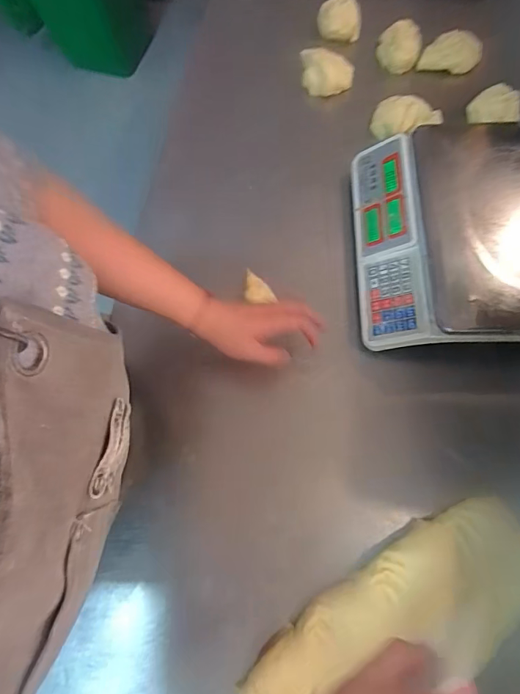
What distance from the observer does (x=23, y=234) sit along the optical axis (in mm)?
240

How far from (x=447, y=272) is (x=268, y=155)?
0.493m

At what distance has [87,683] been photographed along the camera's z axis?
0.547 metres

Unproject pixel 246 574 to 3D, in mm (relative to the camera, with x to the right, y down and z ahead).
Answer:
(-13, 289, 564)

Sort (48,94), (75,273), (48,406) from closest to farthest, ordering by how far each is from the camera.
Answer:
(48,406) → (75,273) → (48,94)

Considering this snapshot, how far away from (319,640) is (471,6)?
128.3 cm

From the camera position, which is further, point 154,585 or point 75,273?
point 154,585

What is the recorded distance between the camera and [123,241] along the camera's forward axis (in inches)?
16.50

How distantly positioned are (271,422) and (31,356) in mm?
423

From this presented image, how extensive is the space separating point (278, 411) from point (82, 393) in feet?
1.261

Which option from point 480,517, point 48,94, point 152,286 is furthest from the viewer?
point 48,94

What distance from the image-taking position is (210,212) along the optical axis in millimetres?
797

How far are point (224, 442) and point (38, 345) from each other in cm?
41.2

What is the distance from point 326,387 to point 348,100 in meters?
0.627

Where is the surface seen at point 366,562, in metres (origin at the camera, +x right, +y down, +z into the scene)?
(0.139, 0.268, 0.538)

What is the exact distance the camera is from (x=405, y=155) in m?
0.609

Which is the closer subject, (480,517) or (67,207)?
(67,207)

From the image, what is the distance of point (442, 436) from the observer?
0.583 meters

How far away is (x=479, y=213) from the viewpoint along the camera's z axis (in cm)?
53.6

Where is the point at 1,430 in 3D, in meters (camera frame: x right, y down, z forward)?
(-0.122, 0.038, 0.213)

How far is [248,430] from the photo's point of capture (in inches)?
24.79

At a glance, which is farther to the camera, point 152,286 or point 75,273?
point 152,286

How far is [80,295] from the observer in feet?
0.931
